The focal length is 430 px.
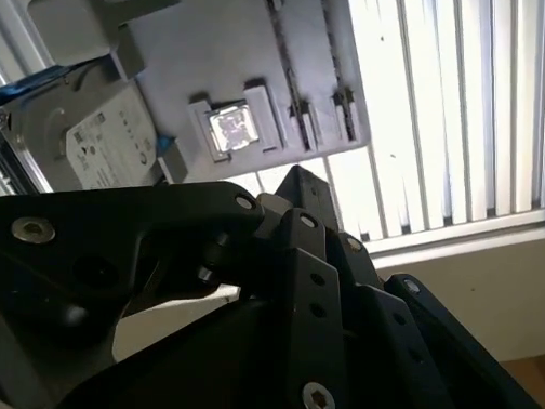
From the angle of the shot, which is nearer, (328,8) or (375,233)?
(328,8)

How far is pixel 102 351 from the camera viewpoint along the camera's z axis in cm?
7.2

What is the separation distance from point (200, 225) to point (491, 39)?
0.310 metres

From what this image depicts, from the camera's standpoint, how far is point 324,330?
7.7cm

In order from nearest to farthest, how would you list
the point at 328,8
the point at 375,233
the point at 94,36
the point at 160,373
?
the point at 160,373, the point at 94,36, the point at 328,8, the point at 375,233

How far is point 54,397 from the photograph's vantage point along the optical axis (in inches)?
2.45

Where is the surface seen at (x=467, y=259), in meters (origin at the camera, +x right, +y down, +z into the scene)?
(0.214, 0.060, 0.459)

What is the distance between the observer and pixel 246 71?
0.330m

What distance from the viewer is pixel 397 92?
13.36 inches

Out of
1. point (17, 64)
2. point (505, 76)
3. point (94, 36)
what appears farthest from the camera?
point (17, 64)

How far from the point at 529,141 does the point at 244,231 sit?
0.337 m

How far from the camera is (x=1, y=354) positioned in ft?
0.223

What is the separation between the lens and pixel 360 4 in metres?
0.308

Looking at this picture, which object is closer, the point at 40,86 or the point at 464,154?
the point at 40,86

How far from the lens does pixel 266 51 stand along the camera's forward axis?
12.63 inches

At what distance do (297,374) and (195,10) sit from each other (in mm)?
303

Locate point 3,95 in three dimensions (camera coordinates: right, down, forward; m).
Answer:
(-0.131, -0.053, 0.213)

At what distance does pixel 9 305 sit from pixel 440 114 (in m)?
0.344

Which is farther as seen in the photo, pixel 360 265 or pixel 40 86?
pixel 40 86

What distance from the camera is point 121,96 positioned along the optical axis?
0.311 metres

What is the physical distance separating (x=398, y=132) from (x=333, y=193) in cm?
7.9

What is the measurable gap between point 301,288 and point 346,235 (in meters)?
0.044

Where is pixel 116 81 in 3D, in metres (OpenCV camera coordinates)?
(-0.111, -0.088, 0.309)
